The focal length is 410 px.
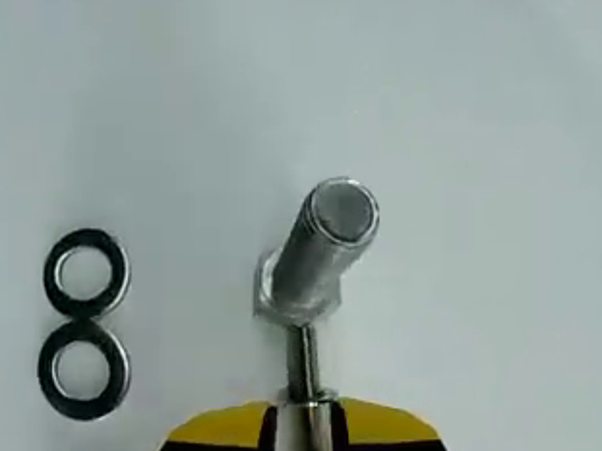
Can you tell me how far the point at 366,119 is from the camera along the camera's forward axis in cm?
20.0

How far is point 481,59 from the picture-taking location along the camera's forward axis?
25.0 centimetres

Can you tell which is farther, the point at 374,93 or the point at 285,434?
the point at 374,93

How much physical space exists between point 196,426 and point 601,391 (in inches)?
7.94

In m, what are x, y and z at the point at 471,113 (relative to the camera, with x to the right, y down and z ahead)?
(0.100, -0.066, 0.220)

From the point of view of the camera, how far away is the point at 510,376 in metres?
0.155

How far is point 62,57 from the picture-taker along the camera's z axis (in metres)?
0.183

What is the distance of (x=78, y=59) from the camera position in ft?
0.602

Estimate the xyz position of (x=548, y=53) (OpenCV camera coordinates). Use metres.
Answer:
(0.215, -0.147, 0.284)

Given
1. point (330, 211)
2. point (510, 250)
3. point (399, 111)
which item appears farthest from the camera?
point (399, 111)

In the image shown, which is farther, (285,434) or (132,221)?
(132,221)

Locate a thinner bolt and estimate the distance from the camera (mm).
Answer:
(308,407), 131 mm

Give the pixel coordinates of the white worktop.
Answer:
(527,146)

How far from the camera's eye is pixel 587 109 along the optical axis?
262 mm

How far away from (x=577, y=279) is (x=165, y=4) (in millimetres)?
286

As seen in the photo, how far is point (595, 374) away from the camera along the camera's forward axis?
164 mm

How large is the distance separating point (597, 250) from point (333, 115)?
175mm

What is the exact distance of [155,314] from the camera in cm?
13.9

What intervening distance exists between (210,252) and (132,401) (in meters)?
0.063
